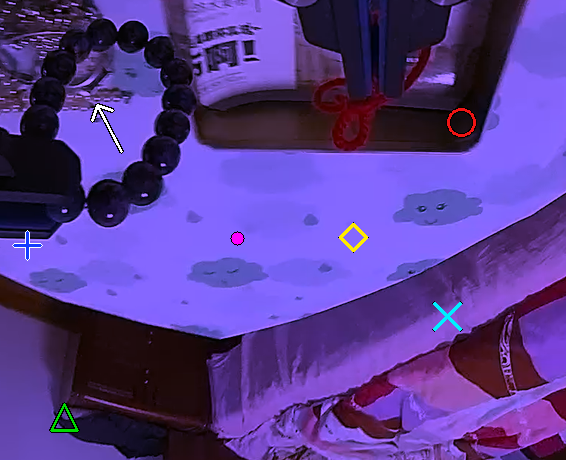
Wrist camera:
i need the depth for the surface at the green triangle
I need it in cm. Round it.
I'd say 147 cm.
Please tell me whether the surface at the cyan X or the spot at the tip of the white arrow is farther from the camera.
The surface at the cyan X is deeper.
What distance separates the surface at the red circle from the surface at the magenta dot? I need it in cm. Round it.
Roughly 20 cm in a straight line.
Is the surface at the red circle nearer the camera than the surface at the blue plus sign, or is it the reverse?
The surface at the red circle sits closer.
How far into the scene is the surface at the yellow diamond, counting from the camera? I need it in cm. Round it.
Around 36 cm.
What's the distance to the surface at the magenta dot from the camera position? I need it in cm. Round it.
Its depth is about 37 cm.
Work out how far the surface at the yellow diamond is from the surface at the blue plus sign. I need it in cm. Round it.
approx 30 cm
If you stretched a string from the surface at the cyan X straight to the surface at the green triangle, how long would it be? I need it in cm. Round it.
Around 141 cm, point to point.
